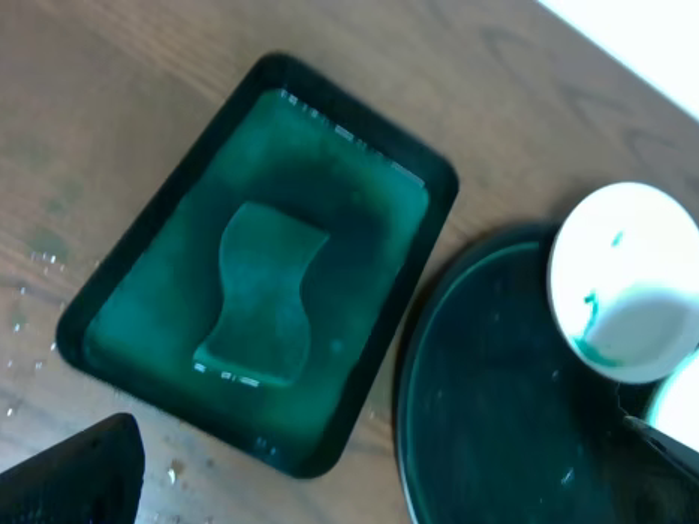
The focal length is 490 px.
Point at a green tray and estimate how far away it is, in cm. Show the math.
Location: (237, 309)
Edge pixels: (184, 418), (347, 96)
Span in the image = √((347 − 184)² + (418 − 96)²) = 361 px
Actual span ≈ 26.6 cm
Depth = focal length × actual span ÷ span in the image = 490 × 26.6 ÷ 361 = 36.1 cm
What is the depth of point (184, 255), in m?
0.34
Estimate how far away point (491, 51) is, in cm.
50.6
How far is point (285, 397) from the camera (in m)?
0.34
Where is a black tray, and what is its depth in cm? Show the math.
Location: (279, 75)
Edge pixels: (184, 418), (347, 94)
Span in the image = √((347 − 184)² + (418 − 94)²) = 363 px
Actual span ≈ 26.6 cm
Depth = focal length × actual span ÷ span in the image = 490 × 26.6 ÷ 363 = 35.9 cm
